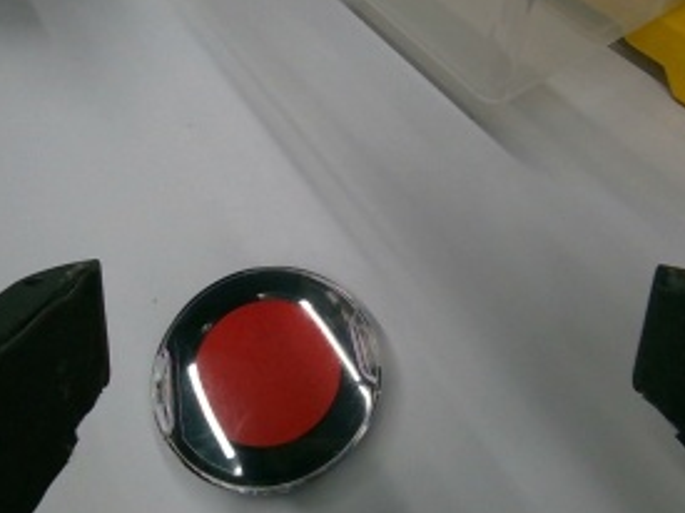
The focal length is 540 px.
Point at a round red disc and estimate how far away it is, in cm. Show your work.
Location: (270, 369)
Endpoints: (237, 309), (299, 433)
Size in pixels = √((299 − 237)² + (433 − 309)²) = 139 px
Physical size ≈ 3.8 cm
Distance from the camera = focal length × physical size ÷ size in pixels = 540 × 3.8 ÷ 139 = 14.8 cm
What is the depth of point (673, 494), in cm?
12.8
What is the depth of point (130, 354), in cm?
15.9
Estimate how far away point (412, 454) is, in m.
0.138
